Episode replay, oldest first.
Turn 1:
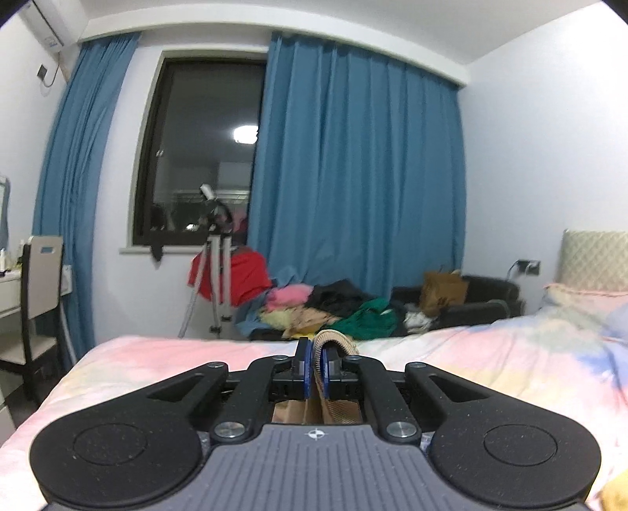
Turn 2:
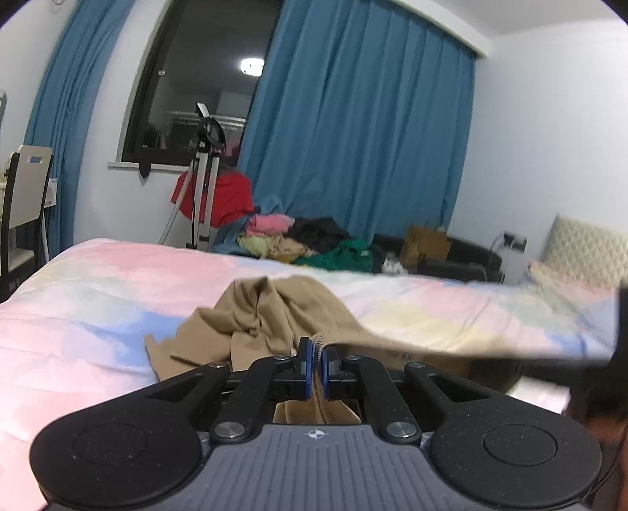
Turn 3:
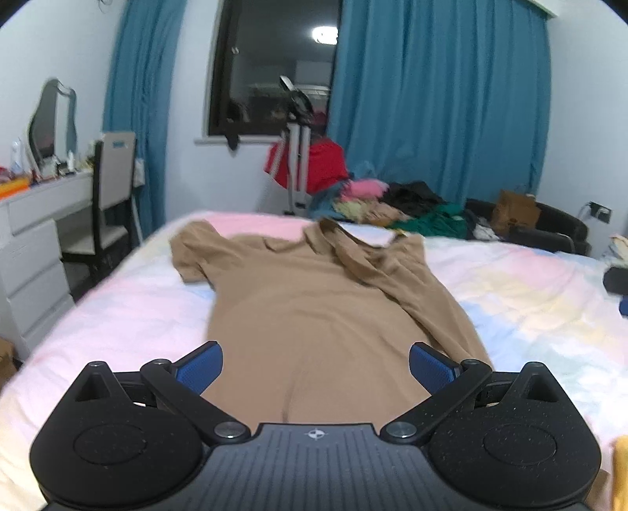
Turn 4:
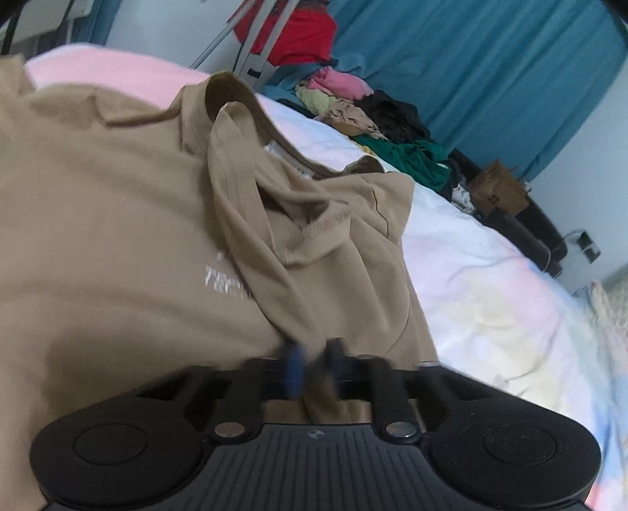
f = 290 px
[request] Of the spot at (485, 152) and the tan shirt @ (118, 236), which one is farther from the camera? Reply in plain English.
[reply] The spot at (485, 152) is farther.
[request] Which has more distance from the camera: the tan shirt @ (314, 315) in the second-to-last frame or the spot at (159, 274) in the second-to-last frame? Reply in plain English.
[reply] The spot at (159, 274) in the second-to-last frame.
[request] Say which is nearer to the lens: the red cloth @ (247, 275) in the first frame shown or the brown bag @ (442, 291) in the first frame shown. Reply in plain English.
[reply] Should be the red cloth.
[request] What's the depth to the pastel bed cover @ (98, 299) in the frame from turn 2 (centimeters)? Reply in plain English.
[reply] 37cm or so.
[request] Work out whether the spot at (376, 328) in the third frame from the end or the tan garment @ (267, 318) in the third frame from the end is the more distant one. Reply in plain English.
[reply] I'd go with the spot at (376, 328) in the third frame from the end.
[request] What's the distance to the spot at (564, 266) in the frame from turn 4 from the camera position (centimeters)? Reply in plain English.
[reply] Close to 115cm.
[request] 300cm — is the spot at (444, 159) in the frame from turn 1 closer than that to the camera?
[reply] yes
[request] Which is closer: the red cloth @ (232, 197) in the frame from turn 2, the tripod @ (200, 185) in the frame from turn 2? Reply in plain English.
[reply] The tripod is nearer the lens.
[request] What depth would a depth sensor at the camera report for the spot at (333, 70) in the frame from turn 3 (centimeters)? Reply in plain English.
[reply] About 152cm from the camera.
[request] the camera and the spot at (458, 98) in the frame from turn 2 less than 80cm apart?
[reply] no
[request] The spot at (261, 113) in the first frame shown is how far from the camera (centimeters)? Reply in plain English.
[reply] It's roughly 165cm from the lens.
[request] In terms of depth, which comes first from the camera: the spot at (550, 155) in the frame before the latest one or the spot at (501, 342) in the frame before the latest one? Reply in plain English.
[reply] The spot at (501, 342) in the frame before the latest one is closer to the camera.
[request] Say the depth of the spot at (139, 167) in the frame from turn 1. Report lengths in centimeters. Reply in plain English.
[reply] Maybe 157cm.
